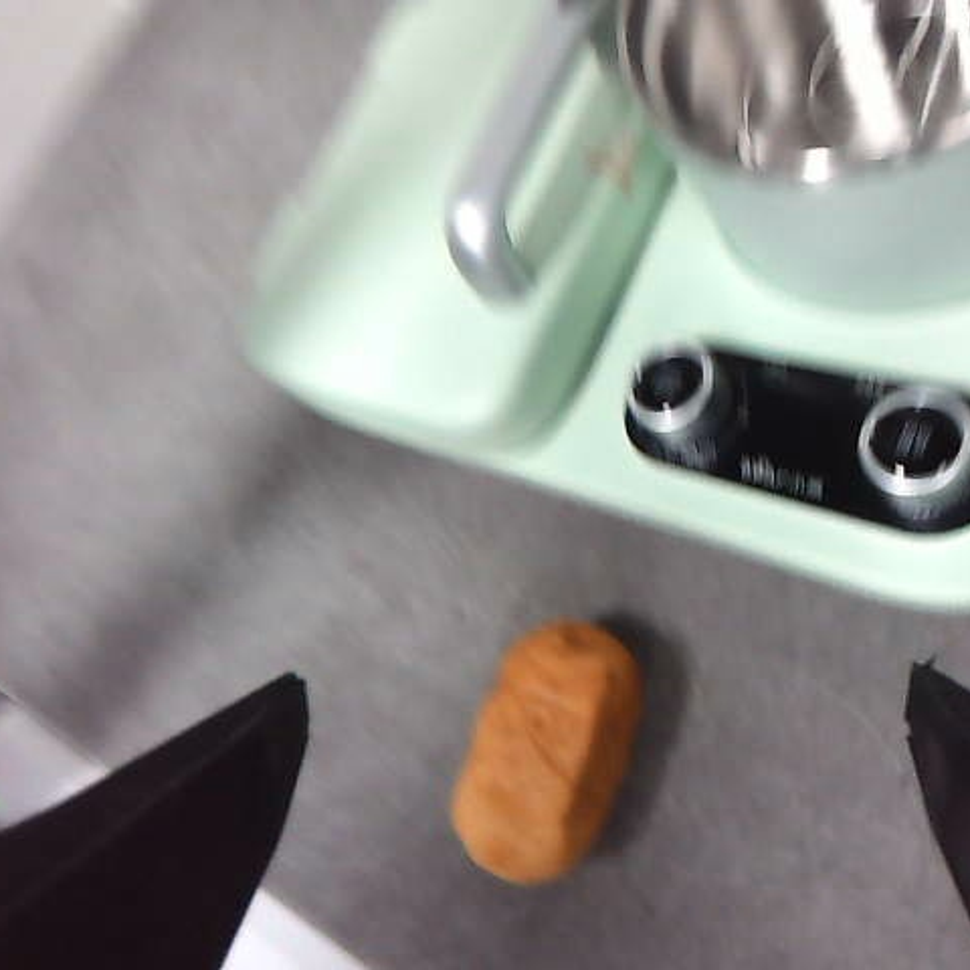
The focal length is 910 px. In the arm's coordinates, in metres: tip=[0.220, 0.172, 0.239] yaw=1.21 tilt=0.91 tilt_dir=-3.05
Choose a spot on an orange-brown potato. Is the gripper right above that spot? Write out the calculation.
Orange-brown potato: at (542, 772)
Going straight down, the gripper lands at: (928, 820)
Error right in the image ≈ -0.115 m
Error up in the image ≈ 0.014 m
Image right, in the arm's axes = (cos(yaw), sin(yaw)) = (cos(1.21), sin(1.21)) = (0.353, 0.936)
Image up, in the arm's axes = (-sin(yaw), cos(yaw)) = (-0.936, 0.353)
Move = error right × image right + error up × image up = -0.115 × (0.353, 0.936) + 0.014 × (-0.936, 0.353) = (-0.054, -0.103) m
New position = tip + move = (0.220, 0.172) + (-0.054, -0.103) = (0.166, 0.069) m
Length of the move = √((-0.054)² + (-0.103)²) = 0.116 m
Lined up (within 0.02 m)? 0.116 ≥ 0.02, so no
